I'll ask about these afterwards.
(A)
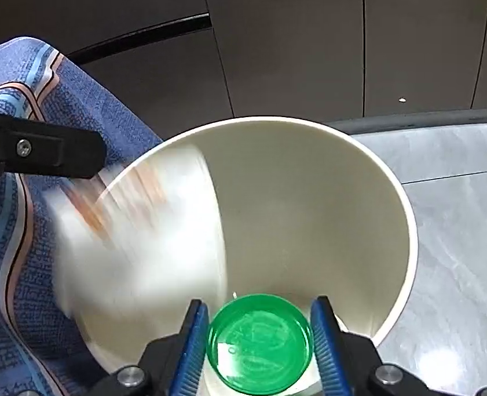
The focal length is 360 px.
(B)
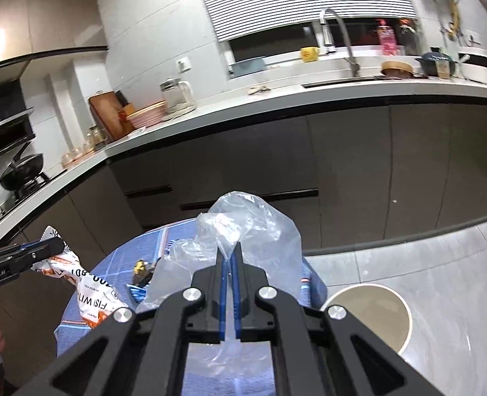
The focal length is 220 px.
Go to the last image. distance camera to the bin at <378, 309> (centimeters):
38.3
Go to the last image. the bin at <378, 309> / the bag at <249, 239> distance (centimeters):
45.7
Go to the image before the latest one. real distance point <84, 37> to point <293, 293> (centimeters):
71.3
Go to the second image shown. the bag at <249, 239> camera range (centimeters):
12.6
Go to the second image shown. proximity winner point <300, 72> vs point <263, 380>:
point <263, 380>
